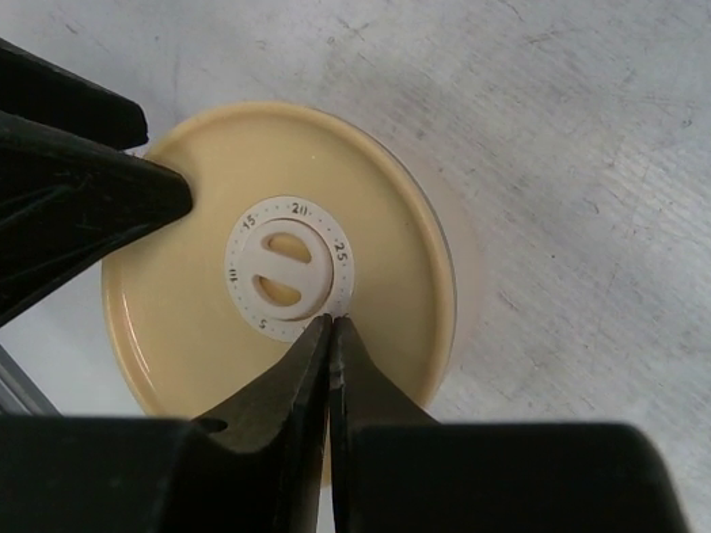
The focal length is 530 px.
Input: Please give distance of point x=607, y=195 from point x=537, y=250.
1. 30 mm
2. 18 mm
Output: 1.
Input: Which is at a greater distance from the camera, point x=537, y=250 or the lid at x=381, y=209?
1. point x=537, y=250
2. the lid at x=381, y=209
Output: 1.
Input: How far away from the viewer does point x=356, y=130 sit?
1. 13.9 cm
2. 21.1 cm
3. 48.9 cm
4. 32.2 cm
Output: 1.
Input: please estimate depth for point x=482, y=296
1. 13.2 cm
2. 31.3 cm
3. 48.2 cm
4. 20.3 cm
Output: 4.
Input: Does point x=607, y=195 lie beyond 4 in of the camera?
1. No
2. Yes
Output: 2.
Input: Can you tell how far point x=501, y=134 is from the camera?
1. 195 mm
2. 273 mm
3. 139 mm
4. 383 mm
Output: 1.
